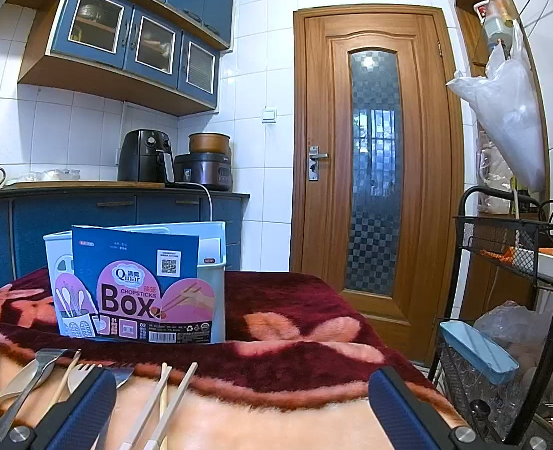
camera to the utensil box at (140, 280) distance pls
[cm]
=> 23.9 centimeters.
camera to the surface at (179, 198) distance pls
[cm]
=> 120.9 centimeters.
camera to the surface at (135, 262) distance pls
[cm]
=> 23.6 centimeters.
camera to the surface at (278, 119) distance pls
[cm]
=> 161.5 centimeters.
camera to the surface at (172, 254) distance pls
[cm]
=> 24.1 centimeters.
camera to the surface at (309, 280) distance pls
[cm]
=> 55.4 centimeters.
